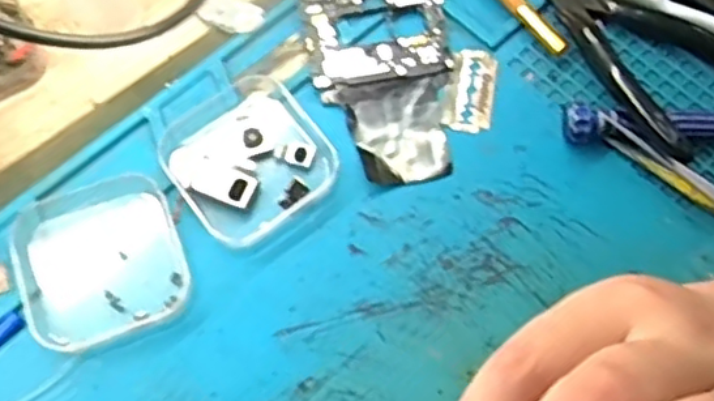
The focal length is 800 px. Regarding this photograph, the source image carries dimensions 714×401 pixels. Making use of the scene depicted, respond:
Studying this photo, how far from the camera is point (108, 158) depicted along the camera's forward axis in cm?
34.7

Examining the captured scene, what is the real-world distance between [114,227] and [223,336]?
0.066 meters

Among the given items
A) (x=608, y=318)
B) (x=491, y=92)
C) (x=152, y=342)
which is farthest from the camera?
(x=491, y=92)

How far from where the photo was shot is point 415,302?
328 mm

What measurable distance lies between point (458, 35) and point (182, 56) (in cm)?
13.3

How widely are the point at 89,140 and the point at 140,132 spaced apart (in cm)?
2.6

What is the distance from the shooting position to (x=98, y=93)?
1.232 ft

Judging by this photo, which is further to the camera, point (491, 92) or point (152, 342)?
point (491, 92)

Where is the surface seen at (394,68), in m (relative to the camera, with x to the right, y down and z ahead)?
(0.018, -0.061, 0.365)

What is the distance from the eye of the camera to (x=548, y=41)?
36.4cm

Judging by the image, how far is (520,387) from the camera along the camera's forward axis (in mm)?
182

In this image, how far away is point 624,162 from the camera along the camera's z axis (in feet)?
1.139

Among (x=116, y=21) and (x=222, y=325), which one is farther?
(x=116, y=21)

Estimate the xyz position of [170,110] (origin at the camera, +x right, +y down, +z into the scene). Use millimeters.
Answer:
(-85, -41, 360)

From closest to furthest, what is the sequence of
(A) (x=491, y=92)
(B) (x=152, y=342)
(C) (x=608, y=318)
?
(C) (x=608, y=318)
(B) (x=152, y=342)
(A) (x=491, y=92)

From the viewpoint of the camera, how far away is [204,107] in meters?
0.359

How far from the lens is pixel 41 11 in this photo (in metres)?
0.389

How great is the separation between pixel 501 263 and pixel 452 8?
128 millimetres

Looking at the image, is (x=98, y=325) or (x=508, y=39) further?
(x=508, y=39)

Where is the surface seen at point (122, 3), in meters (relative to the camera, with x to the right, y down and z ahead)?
(-0.113, -0.095, 0.376)

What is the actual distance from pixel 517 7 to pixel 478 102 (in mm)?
51

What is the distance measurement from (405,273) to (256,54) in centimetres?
12.6

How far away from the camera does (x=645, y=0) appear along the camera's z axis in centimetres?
36.8
